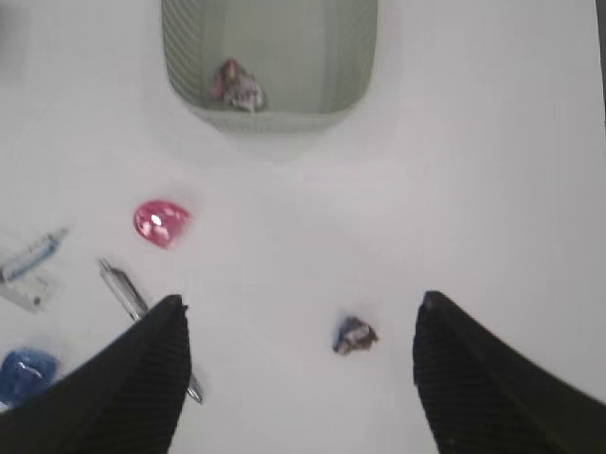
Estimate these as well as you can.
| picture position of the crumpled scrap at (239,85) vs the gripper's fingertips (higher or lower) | Higher. |
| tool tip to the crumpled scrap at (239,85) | 0.32 meters. |
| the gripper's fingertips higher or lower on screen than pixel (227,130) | Lower. |
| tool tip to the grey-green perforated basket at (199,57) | 0.34 meters. |
